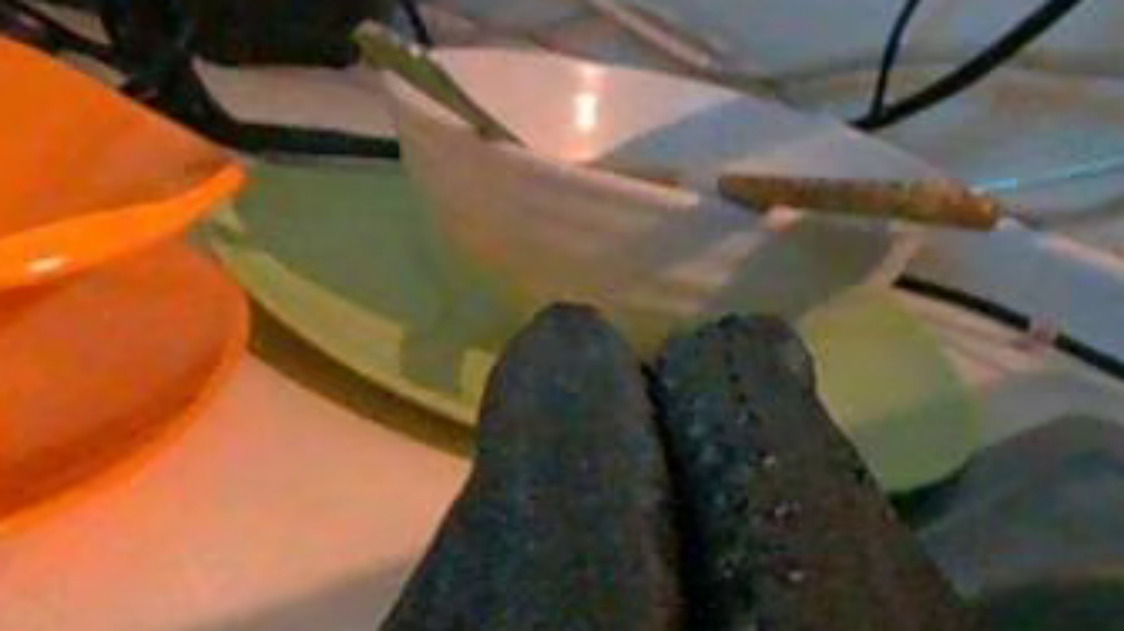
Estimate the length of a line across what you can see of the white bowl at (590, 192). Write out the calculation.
True span ~ 12.4 cm
Endpoints: (401, 138), (889, 277)
Span in the image = sqrt((889 - 401)**2 + (277 - 138)**2) = 507 px
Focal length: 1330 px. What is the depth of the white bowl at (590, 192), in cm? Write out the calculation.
Depth = focal length * true span / span in the image = 1330 * 12.4 / 507 = 32.5 cm
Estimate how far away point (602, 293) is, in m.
0.32
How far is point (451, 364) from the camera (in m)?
0.34
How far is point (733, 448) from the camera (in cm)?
7.9
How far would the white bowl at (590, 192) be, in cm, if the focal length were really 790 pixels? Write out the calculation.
Depth = focal length * true span / span in the image = 790 * 12.4 / 507 = 19.3 cm
